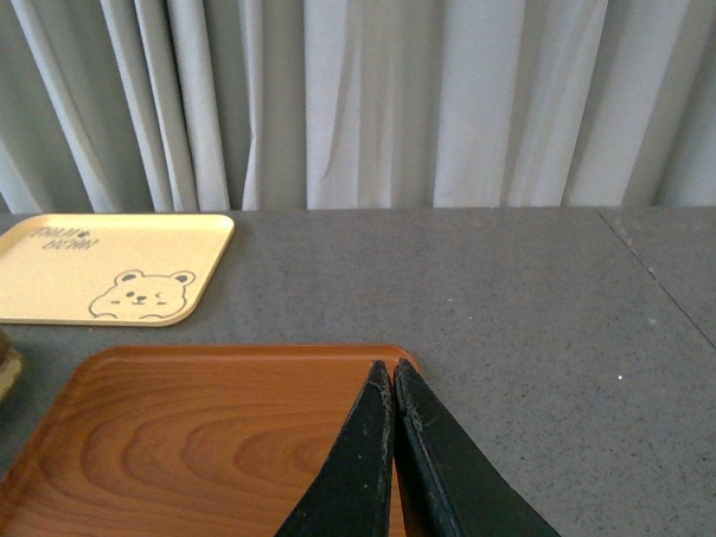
Question: Ranking pixel x=499, y=23 and pixel x=626, y=149 by distance from the camera, which comes out farther? Tell me briefly.
Answer: Between pixel x=499, y=23 and pixel x=626, y=149, the object deeper in the scene is pixel x=626, y=149.

Question: Ranking pixel x=334, y=85 and pixel x=229, y=198 by distance from the camera, which comes out farther? Tell me briefly.
Answer: Between pixel x=334, y=85 and pixel x=229, y=198, the object deeper in the scene is pixel x=229, y=198.

Question: How far from the camera would you say pixel x=543, y=26 is? Tell me briefly.
Answer: The camera is separated from pixel x=543, y=26 by 21 inches.

